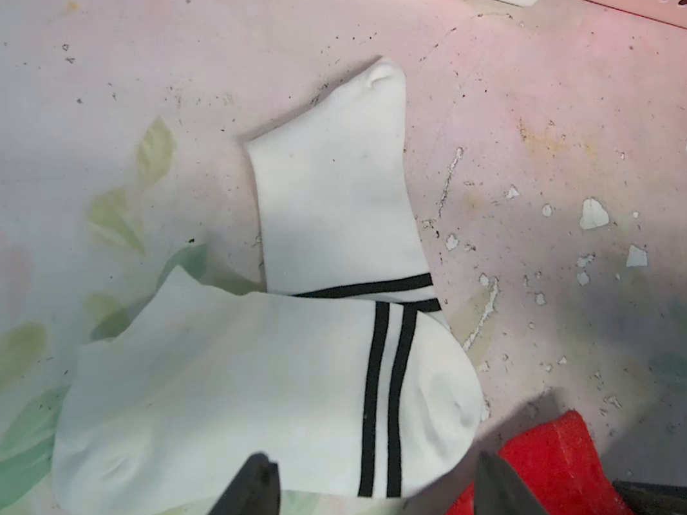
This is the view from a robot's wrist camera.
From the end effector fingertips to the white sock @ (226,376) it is 10.9 cm.
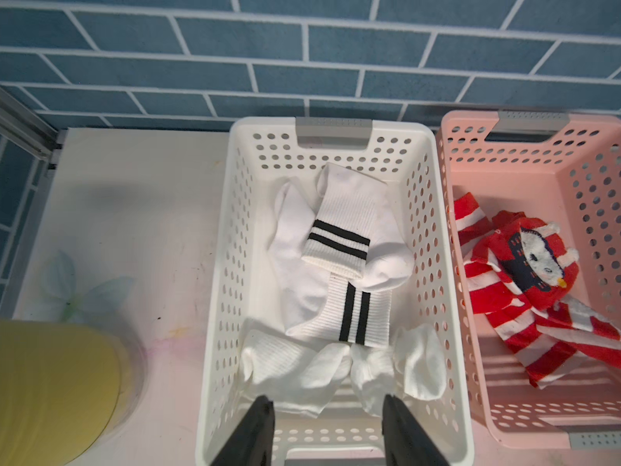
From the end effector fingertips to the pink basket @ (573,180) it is 42.3 cm.
